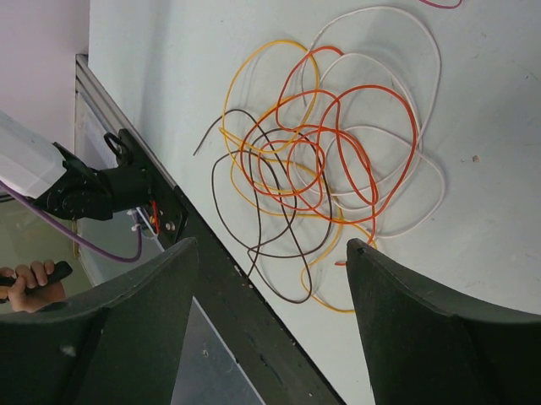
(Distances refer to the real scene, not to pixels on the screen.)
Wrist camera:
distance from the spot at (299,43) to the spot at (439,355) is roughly 0.254m
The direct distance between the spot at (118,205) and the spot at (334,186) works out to 0.314m.
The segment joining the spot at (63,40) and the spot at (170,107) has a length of 0.327m.
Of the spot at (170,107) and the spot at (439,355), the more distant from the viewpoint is the spot at (170,107).
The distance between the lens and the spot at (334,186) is 0.270m.
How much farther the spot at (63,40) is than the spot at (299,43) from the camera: 0.309m.
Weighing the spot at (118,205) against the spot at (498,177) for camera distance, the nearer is the spot at (498,177).
